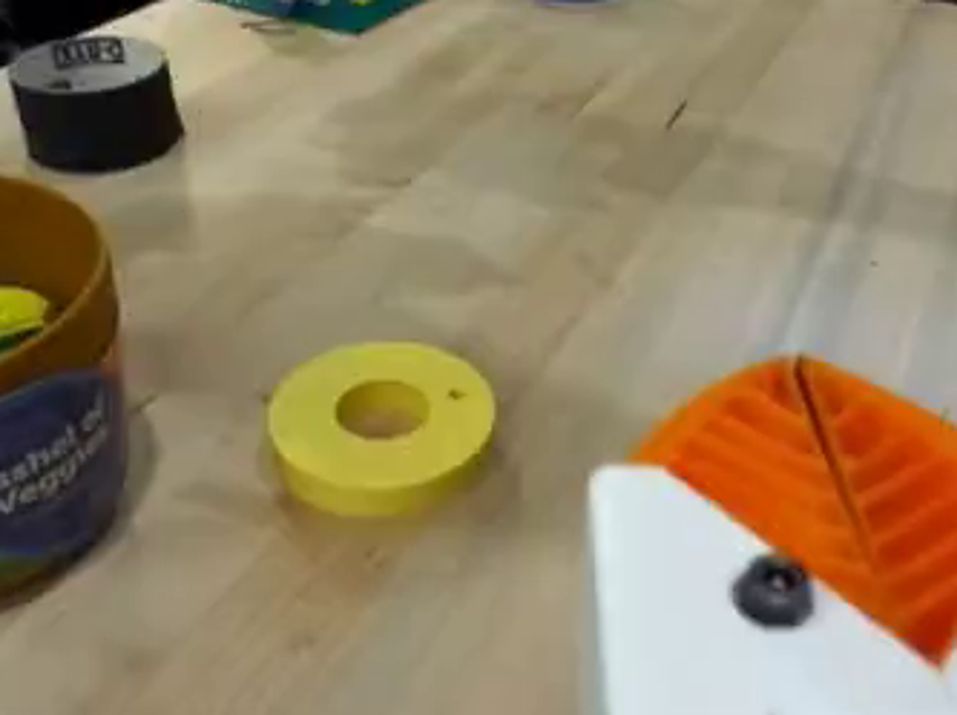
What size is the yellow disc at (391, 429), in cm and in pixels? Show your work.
Real size: about 8.6 cm
Edge pixels: (268, 429), (492, 429)
Size in the image = 492 - 268 = 224 px
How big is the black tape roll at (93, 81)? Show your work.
Real size: about 8.3 cm
Edge pixels: (21, 122), (171, 85)
Size in the image = sqrt((171 - 21)^2 + (122 - 85)^2) = 154 px
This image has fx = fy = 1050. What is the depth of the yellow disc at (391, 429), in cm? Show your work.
Distance from the camera = focal length * real size / size in the image = 1050 * 8.6 / 224 = 40.3 cm
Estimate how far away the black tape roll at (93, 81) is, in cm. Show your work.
Distance from the camera = focal length * real size / size in the image = 1050 * 8.3 / 154 = 56.6 cm
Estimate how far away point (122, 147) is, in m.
0.586
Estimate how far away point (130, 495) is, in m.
0.390
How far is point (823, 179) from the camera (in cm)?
62.2
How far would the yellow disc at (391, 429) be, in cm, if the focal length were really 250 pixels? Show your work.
Distance from the camera = focal length * real size / size in the image = 250 * 8.6 / 224 = 9.6 cm
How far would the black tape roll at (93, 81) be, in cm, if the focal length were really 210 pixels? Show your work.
Distance from the camera = focal length * real size / size in the image = 210 * 8.3 / 154 = 11.3 cm
